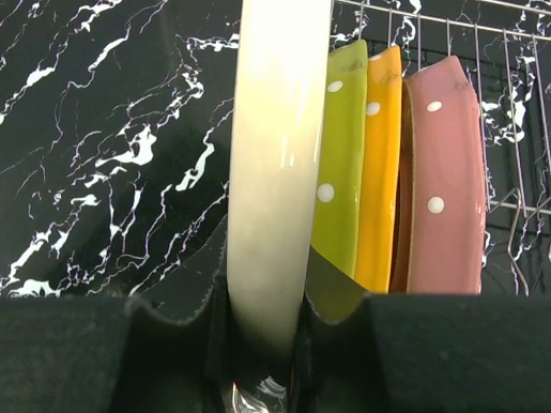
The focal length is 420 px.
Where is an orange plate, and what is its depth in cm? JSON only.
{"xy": [382, 168], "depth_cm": 16.8}
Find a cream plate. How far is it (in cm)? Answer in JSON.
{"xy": [280, 125], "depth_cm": 7.5}
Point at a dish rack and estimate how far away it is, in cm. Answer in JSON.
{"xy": [516, 29], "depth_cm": 45.9}
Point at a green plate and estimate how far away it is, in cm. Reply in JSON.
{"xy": [347, 157], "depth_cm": 17.0}
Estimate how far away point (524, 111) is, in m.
0.42
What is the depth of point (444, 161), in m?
0.17
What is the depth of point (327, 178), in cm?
16.9
